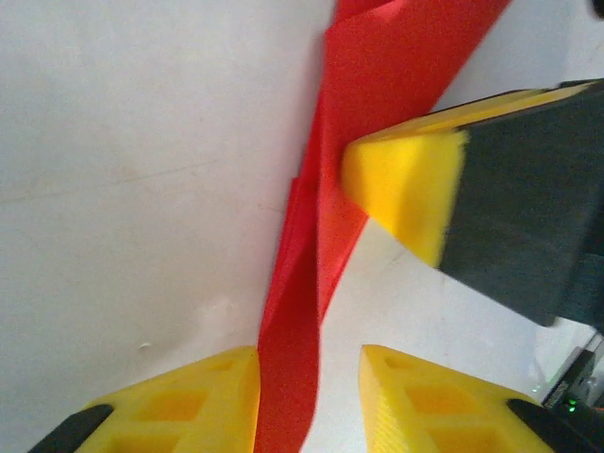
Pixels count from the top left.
> Report the distance the paper at [302, 311] lies ahead of the fingertips along the gripper's heading. A rough figure will do.
1 inch
